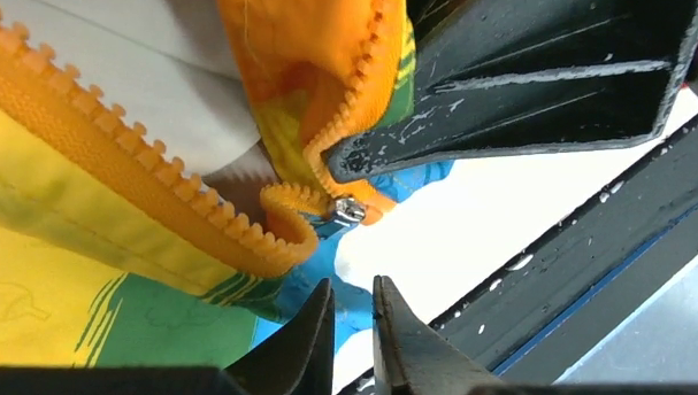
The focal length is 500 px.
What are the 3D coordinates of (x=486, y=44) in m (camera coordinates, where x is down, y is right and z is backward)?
(-0.031, 0.028, -0.103)

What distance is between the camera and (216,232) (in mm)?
123

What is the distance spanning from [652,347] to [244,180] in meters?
0.36

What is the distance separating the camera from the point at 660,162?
0.27 metres

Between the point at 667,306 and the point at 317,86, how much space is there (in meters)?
0.35

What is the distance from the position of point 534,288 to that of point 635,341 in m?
0.15

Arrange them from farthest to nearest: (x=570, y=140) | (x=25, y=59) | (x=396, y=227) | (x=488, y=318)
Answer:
(x=488, y=318) > (x=396, y=227) > (x=570, y=140) > (x=25, y=59)

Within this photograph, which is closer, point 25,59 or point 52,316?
point 25,59

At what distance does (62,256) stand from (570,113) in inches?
5.11

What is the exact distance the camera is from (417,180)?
17.4cm

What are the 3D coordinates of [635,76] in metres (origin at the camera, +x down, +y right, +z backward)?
(-0.027, 0.064, -0.111)

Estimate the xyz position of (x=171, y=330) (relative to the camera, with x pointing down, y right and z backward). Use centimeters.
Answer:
(3.8, -5.1, -14.2)

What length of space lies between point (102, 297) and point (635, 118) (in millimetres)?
141

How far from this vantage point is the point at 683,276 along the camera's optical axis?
1.119 ft

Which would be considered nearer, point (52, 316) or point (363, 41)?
point (363, 41)

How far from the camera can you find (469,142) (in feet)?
0.41

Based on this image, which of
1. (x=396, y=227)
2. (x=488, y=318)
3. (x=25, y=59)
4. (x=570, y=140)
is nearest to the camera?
(x=25, y=59)

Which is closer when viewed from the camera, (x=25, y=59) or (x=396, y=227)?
(x=25, y=59)

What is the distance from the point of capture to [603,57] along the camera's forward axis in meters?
0.10

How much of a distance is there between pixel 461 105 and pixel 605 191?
177 millimetres

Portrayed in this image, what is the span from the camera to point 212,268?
0.13m

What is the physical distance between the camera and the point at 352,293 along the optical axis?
188mm

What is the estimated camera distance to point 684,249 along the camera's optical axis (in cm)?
32.3
